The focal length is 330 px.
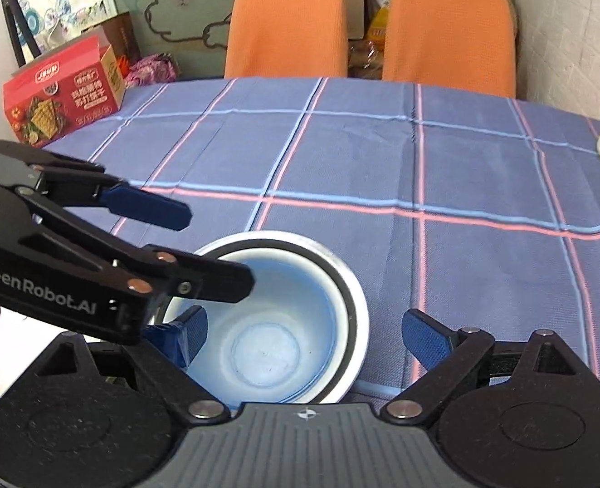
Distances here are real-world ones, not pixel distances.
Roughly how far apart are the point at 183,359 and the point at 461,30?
960 mm

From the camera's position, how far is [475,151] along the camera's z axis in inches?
13.76

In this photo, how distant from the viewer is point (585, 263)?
237 mm

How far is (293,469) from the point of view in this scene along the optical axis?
0.04 meters

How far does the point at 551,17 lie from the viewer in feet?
1.98

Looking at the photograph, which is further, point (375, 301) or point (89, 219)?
point (89, 219)

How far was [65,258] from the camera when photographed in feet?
0.26

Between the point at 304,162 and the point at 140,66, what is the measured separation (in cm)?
146.9

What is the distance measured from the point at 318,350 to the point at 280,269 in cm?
6.1

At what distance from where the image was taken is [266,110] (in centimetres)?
44.6

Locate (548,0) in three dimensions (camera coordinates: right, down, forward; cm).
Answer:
(72.9, -70.4, 58.7)

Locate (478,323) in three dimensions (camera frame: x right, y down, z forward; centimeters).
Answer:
(13.4, 6.2, 22.6)

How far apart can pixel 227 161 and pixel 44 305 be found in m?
0.33

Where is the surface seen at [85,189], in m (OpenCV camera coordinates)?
(-0.114, -0.027, 0.152)

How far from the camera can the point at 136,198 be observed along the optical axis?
6.96 inches

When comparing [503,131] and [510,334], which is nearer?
[510,334]

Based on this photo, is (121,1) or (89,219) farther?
(121,1)

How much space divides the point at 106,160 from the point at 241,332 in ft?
1.16

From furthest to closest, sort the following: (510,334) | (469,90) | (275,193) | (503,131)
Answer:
1. (469,90)
2. (503,131)
3. (275,193)
4. (510,334)

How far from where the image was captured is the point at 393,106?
0.42m

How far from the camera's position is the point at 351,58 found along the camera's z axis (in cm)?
104.1

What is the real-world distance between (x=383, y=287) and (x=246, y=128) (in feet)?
0.92

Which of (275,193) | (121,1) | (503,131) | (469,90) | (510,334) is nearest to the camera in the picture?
(510,334)
